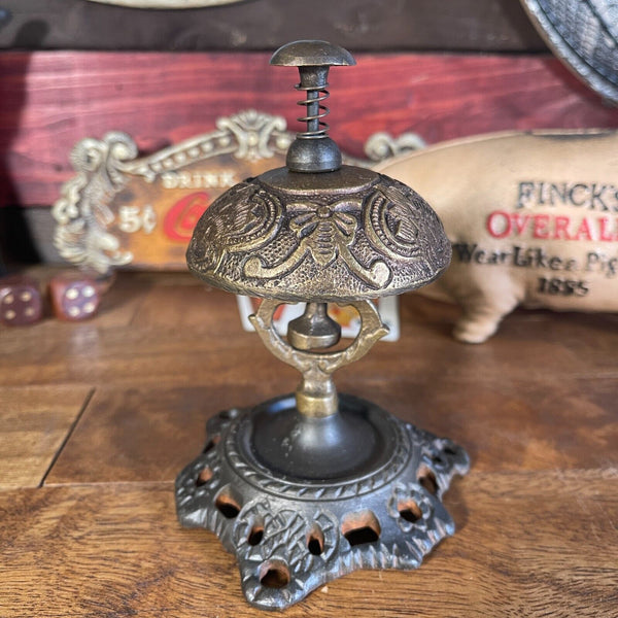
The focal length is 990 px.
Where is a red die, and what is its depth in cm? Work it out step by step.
Location: (74, 297)
Opposite edges: (49, 290), (98, 303)
Apparent size = sqrt((98 - 49)^2 + (303 - 290)^2) = 51 px
Actual size ≈ 2.4 cm
Depth = focal length * actual size / apparent size = 990 * 2.4 / 51 = 46.6 cm
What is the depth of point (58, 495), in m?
0.35
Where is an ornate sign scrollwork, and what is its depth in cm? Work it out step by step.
Location: (181, 194)
Opposite edges: (52, 212), (416, 144)
Apparent size = sqrt((416 - 52)^2 + (212 - 144)^2) = 370 px
Actual size ≈ 18.6 cm
Depth = focal length * actual size / apparent size = 990 * 18.6 / 370 = 49.8 cm
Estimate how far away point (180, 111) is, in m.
0.50
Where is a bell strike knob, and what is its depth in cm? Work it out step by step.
Location: (316, 94)
Opposite edges: (312, 41), (314, 171)
Apparent size = sqrt((314 - 312)^2 + (171 - 41)^2) = 130 px
Actual size ≈ 4.0 cm
Depth = focal length * actual size / apparent size = 990 * 4.0 / 130 = 30.5 cm
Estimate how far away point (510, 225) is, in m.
0.42
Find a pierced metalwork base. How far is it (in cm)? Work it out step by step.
Location: (312, 504)
Opposite edges: (176, 504), (467, 471)
Apparent size = sqrt((467 - 176)^2 + (504 - 471)^2) = 293 px
Actual size ≈ 9.6 cm
Depth = focal length * actual size / apparent size = 990 * 9.6 / 293 = 32.4 cm
